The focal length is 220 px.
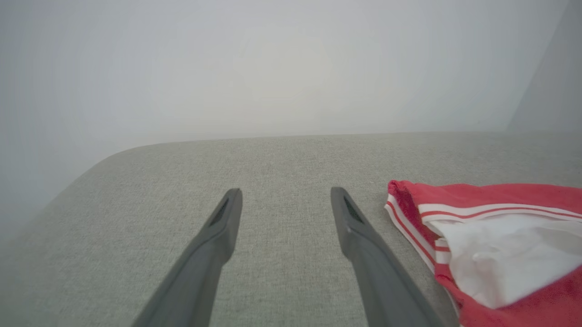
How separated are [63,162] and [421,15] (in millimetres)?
951

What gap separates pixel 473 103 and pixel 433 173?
1.490 ft

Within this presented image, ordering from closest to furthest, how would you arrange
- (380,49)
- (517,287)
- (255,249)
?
(517,287) → (255,249) → (380,49)

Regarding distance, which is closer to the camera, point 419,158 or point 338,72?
point 419,158

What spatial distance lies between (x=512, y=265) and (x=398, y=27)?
1.615 ft

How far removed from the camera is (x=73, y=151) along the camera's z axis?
57.2cm

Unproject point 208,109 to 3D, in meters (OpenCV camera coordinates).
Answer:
(-0.200, -0.111, 0.546)

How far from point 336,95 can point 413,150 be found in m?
0.258

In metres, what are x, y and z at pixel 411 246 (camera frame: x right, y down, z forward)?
(0.110, 0.084, 0.202)

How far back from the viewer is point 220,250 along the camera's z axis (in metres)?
0.078

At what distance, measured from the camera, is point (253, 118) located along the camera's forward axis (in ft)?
1.851

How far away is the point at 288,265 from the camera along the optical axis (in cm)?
19.5

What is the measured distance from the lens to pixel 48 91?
19.56 inches

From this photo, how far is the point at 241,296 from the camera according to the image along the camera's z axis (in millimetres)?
177

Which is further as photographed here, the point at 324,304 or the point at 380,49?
the point at 380,49

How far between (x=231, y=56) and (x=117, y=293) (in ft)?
1.495

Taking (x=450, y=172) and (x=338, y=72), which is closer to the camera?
(x=450, y=172)

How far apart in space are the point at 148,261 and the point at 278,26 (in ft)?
1.512

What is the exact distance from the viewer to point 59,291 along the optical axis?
0.187 metres

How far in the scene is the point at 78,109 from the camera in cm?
52.4

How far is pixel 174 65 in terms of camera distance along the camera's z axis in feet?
1.617

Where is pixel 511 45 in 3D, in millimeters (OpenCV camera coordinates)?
(540, -266, 521)

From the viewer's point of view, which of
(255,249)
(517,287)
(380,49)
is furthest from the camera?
(380,49)
